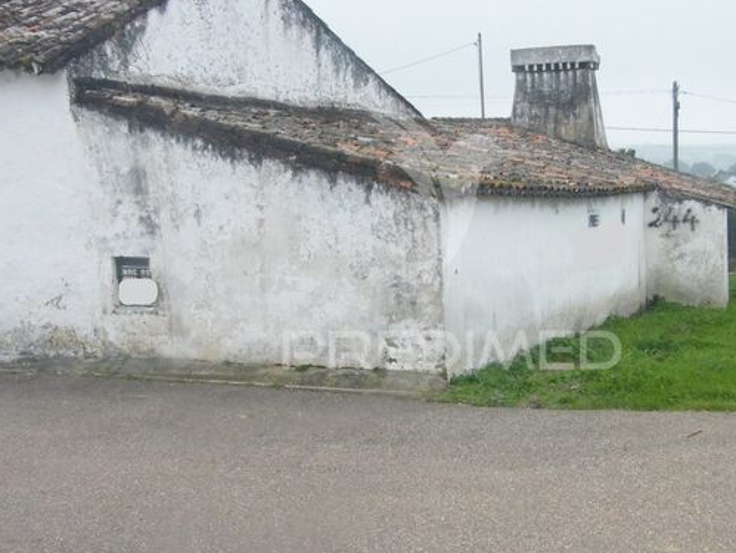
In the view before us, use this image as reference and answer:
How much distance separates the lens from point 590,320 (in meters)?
14.4

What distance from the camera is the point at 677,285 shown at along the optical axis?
18.3 metres

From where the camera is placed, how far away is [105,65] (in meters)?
11.2

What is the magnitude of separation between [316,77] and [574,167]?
4.92 m

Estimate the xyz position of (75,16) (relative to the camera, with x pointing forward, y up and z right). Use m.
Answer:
(11.90, 3.39, -3.79)

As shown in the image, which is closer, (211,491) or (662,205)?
(211,491)

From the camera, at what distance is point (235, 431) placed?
853cm

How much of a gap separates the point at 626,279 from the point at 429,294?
8054 mm

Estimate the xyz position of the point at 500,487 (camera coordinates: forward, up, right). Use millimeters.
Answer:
(6609, -1623, 1020)

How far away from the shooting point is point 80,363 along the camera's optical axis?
11.4m

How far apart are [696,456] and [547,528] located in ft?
6.85

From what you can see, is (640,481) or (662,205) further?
(662,205)

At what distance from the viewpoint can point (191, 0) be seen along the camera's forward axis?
40.7ft

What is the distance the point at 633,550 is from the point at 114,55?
8.94 m

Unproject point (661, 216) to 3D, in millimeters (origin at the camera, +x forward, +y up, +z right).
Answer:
(18361, 1312, 6339)

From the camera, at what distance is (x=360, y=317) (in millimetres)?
10094

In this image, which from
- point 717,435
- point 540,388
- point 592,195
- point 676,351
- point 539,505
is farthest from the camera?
point 592,195

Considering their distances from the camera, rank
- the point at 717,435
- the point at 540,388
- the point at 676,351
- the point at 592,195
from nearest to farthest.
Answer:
1. the point at 717,435
2. the point at 540,388
3. the point at 676,351
4. the point at 592,195

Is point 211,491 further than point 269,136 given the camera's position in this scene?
No

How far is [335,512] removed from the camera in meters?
6.22

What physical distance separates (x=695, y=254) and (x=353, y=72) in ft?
27.2

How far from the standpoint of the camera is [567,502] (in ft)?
20.3

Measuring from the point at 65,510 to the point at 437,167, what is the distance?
220 inches
